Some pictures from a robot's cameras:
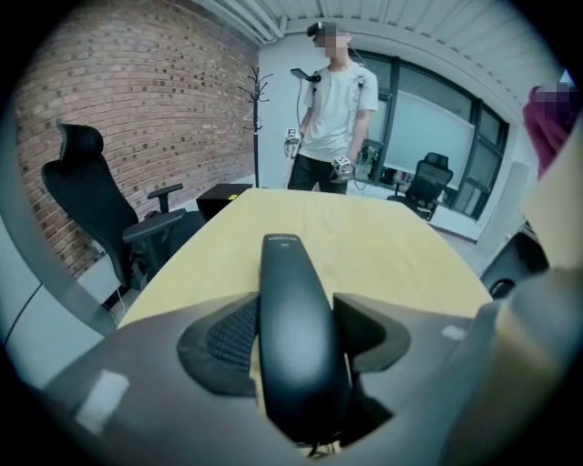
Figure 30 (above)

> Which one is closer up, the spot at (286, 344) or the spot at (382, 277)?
The spot at (286, 344)
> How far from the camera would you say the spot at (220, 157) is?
Roughly 143.5 centimeters
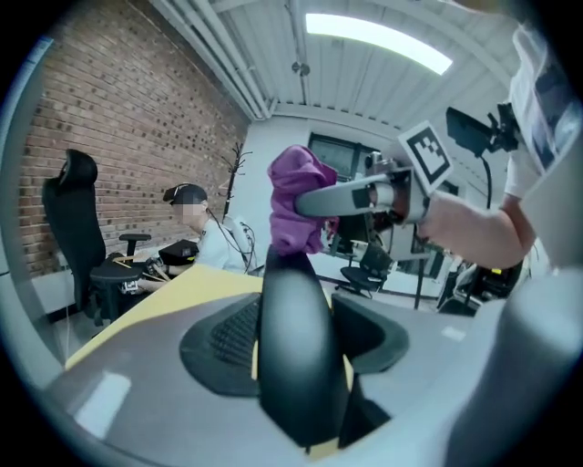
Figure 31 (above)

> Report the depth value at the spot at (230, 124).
Roughly 167.7 centimeters
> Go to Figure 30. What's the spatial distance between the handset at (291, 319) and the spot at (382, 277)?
Roughly 15.6 centimeters
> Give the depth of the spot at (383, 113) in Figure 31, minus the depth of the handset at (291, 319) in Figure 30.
139.8 centimeters
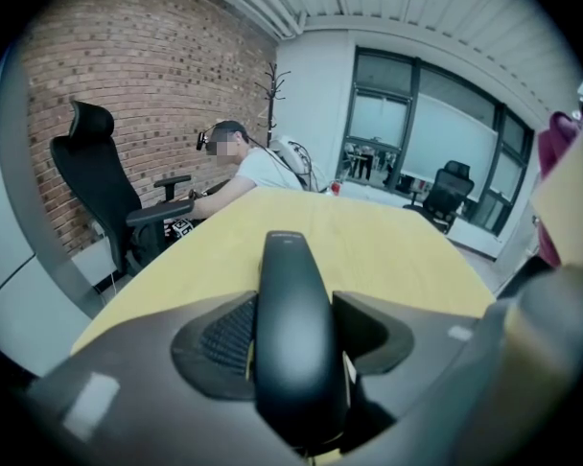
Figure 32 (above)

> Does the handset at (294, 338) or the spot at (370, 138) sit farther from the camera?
The spot at (370, 138)
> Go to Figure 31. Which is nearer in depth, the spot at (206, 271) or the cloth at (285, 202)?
The cloth at (285, 202)
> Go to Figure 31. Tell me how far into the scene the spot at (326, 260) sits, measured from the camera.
Roughly 235.2 centimeters
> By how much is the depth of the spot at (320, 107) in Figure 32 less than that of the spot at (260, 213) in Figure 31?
78.0 centimeters
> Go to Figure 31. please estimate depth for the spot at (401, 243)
Roughly 14.0 centimeters
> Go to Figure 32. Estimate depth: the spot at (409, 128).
Roughly 133.6 centimeters
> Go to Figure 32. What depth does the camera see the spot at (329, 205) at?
Roughly 38.1 centimeters
